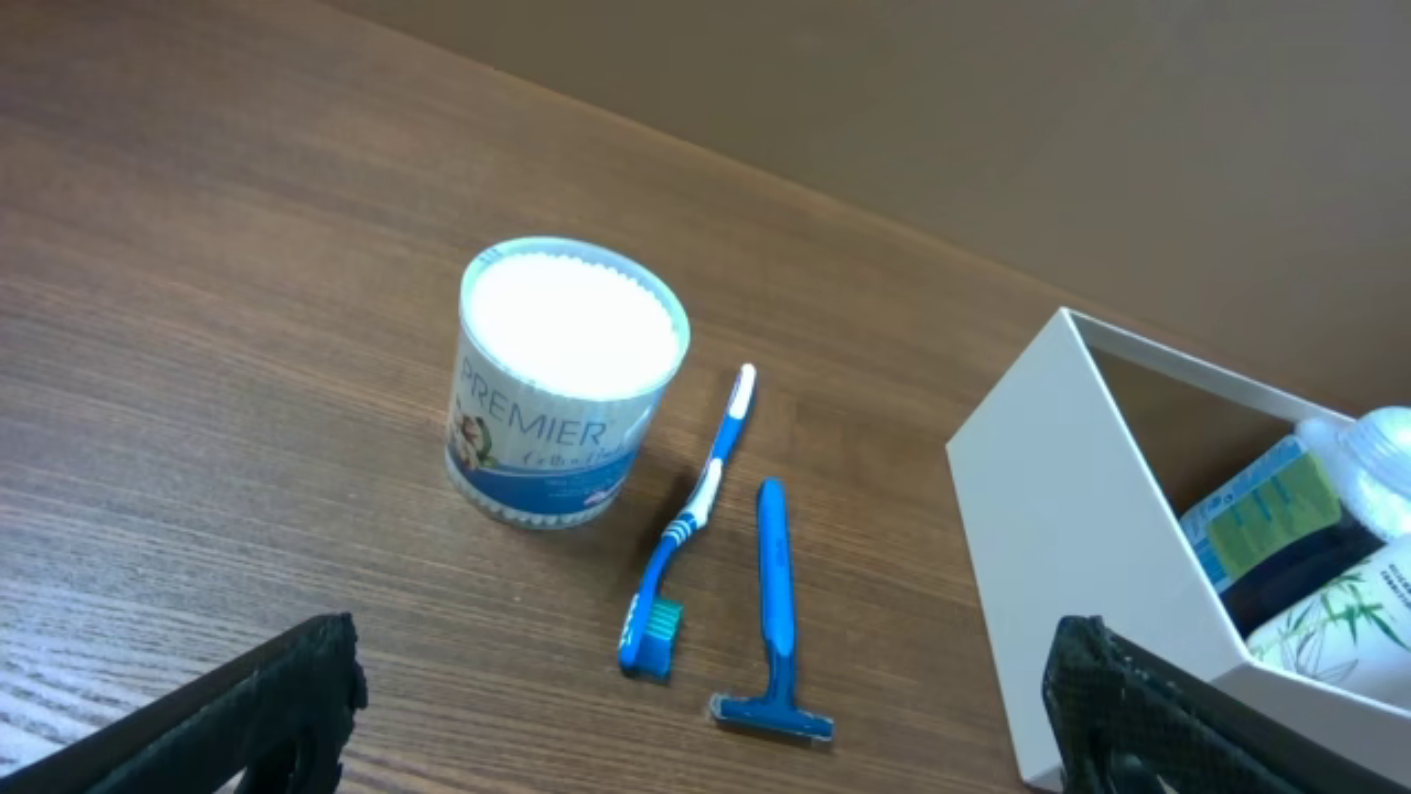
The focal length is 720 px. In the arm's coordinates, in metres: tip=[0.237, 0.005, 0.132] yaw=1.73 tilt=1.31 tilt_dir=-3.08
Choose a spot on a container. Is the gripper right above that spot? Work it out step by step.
Container: pixel (545, 431)
Where the gripper would land: below the picture
Error right in the picture ≈ -0.024 m
Error up in the picture ≈ 0.119 m
Picture right, in the arm's axes = (cos(yaw), sin(yaw)) = (cos(1.73), sin(1.73)) = (-0.159, 0.987)
Picture up, in the arm's axes = (-sin(yaw), cos(yaw)) = (-0.987, -0.159)
Move = error right × picture right + error up × picture up = -0.024 × (-0.159, 0.987) + 0.119 × (-0.987, -0.159) = (-0.114, -0.043) m
New position = tip + move = (0.237, 0.005) + (-0.114, -0.043) = (0.123, -0.038) m
Length of the move = √((-0.114)² + (-0.043)²) = 0.122 m
Lined up (within 0.02 m)? 0.122 ≥ 0.02, so no
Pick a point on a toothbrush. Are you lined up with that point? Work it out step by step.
Toothbrush: pixel (653, 614)
Where the gripper would land: below the picture
Error right in the picture ≈ 0.029 m
Error up in the picture ≈ 0.090 m
Picture right, in the arm's axes = (cos(yaw), sin(yaw)) = (cos(1.73), sin(1.73)) = (-0.159, 0.987)
Picture up, in the arm's axes = (-sin(yaw), cos(yaw)) = (-0.987, -0.159)
Move = error right × picture right + error up × picture up = 0.029 × (-0.159, 0.987) + 0.090 × (-0.987, -0.159) = (-0.093, 0.014) m
New position = tip + move = (0.237, 0.005) + (-0.093, 0.014) = (0.144, 0.019) m
Length of the move = √((-0.093)² + 0.014²) = 0.094 m
Lined up (within 0.02 m)? 0.094 ≥ 0.02, so no
